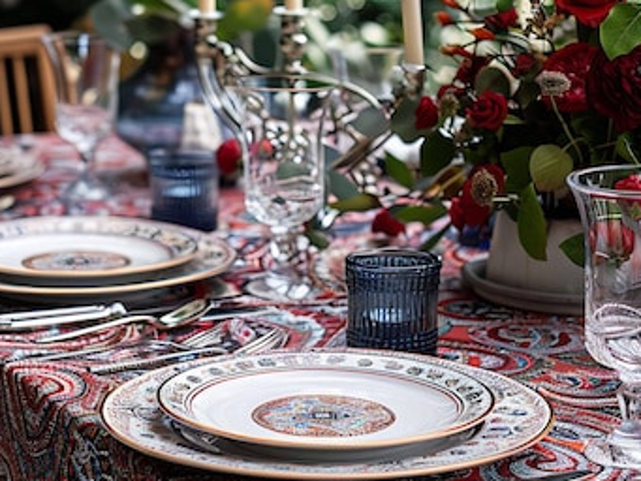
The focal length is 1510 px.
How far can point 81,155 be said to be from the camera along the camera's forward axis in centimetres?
192

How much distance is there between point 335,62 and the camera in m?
1.85

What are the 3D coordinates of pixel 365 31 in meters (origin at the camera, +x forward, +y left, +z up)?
(4.03, -0.12, 0.56)

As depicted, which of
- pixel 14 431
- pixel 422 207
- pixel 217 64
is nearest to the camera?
pixel 14 431

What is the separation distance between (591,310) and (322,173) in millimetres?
468

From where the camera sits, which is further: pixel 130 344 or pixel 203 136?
pixel 203 136

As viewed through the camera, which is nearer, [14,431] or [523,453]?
[523,453]

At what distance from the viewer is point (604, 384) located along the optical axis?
1.16m

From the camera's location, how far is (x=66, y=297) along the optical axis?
1389 millimetres

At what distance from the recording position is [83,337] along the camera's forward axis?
128cm

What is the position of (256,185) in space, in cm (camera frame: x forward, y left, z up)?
(143, 6, 5)

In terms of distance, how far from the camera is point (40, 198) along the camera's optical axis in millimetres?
1856

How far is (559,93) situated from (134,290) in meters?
0.43

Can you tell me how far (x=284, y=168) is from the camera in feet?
4.66

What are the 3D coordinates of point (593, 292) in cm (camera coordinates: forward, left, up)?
(102, -19, -4)

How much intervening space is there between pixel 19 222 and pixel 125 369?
17.7 inches

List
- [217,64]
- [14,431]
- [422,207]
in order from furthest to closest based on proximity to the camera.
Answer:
[217,64]
[422,207]
[14,431]

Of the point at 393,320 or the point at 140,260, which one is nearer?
the point at 393,320

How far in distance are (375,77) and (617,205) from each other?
3.02 ft

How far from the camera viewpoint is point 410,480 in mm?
954

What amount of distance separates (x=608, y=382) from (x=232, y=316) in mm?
355

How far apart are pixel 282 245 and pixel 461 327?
0.77 feet

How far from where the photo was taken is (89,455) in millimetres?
1065
